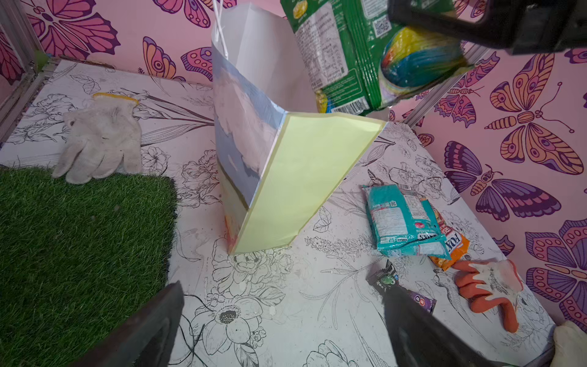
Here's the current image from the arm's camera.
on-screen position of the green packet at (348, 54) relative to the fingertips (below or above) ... Above
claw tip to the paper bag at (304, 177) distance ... 14.8 cm
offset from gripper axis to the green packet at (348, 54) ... Right by 6.4 cm; up by 9.9 cm
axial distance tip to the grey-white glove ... 29.0 cm
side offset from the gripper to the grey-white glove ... Left by 31.5 cm
